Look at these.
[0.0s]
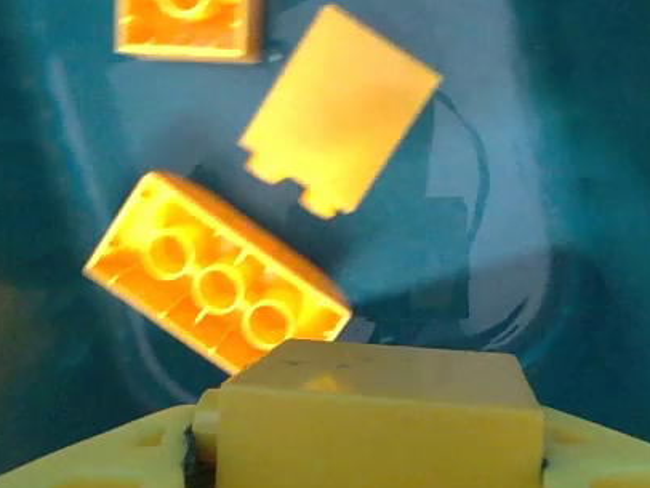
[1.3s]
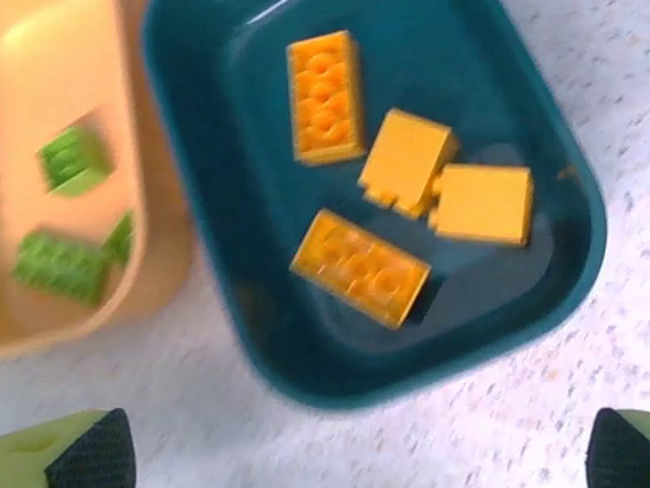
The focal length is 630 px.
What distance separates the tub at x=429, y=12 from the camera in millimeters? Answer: The distance from the camera to the tub at x=429, y=12 comes out to 330mm.
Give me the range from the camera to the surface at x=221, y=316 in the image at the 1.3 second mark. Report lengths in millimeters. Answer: By my estimate, the surface at x=221, y=316 in the image at the 1.3 second mark is 360mm from the camera.
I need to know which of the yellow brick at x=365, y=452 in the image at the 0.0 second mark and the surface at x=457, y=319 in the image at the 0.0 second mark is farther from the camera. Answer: Of the two, the yellow brick at x=365, y=452 in the image at the 0.0 second mark and the surface at x=457, y=319 in the image at the 0.0 second mark, the farther is the surface at x=457, y=319 in the image at the 0.0 second mark.
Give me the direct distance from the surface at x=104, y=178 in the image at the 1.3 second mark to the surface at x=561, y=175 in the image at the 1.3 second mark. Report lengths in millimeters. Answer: Measured in 3D, the distance from the surface at x=104, y=178 in the image at the 1.3 second mark to the surface at x=561, y=175 in the image at the 1.3 second mark is 270mm.
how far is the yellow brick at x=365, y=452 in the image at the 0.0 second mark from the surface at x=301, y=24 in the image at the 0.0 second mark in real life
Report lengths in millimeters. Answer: The distance separating the surface at x=301, y=24 in the image at the 0.0 second mark and the yellow brick at x=365, y=452 in the image at the 0.0 second mark is roughly 132mm.
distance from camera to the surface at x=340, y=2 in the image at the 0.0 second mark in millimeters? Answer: The surface at x=340, y=2 in the image at the 0.0 second mark has a depth from the camera of 170mm.
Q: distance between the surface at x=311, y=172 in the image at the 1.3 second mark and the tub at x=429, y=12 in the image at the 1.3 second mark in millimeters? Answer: Going straight from the surface at x=311, y=172 in the image at the 1.3 second mark to the tub at x=429, y=12 in the image at the 1.3 second mark covers 108mm.
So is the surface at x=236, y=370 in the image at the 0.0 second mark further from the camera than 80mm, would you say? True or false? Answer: true
